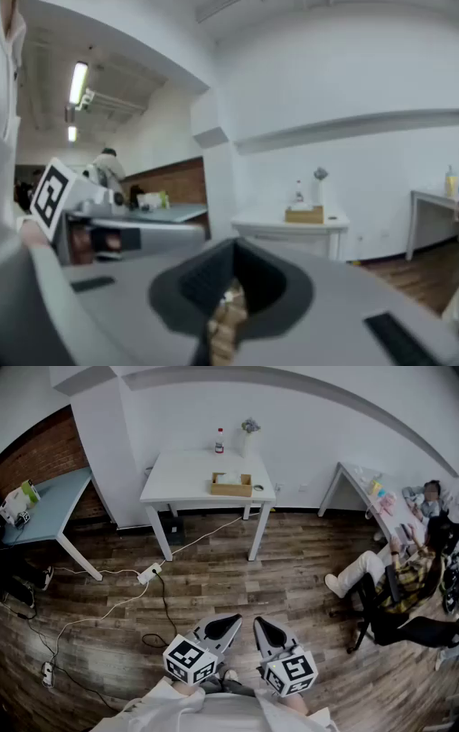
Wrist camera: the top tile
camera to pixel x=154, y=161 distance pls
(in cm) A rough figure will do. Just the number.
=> 236
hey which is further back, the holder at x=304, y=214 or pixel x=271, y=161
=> pixel x=271, y=161
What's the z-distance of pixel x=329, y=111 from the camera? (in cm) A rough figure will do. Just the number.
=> 92
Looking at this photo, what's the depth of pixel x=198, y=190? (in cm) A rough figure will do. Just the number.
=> 200
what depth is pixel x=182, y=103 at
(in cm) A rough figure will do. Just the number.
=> 189
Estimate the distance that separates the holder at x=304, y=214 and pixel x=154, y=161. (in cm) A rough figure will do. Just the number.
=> 254
